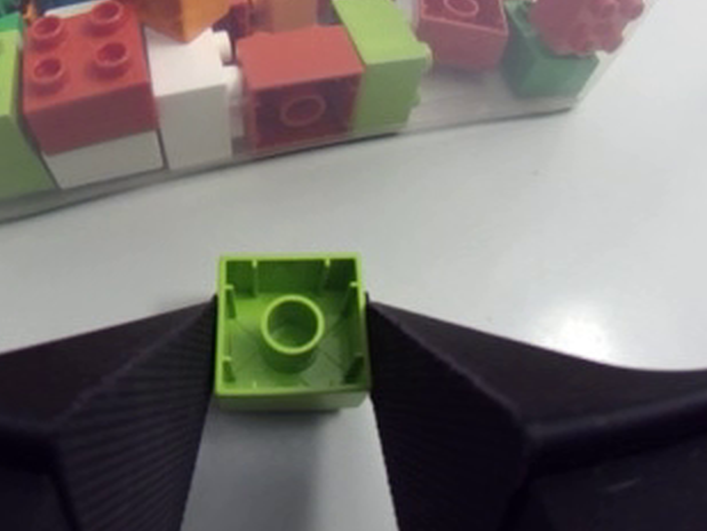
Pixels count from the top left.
The range from the camera to the spot at pixel (332, 271) is 4 inches.
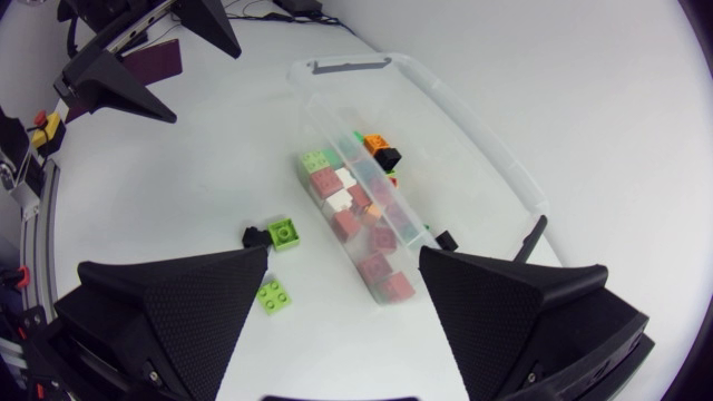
The range from the camera to the spot at pixel (349, 333) is 10 inches.
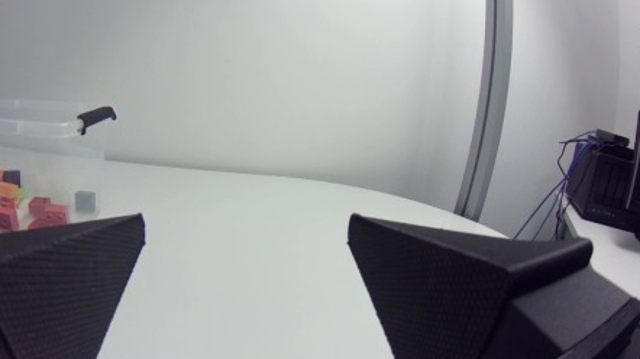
The range from the camera to the spot at pixel (433, 236) is 3 inches.
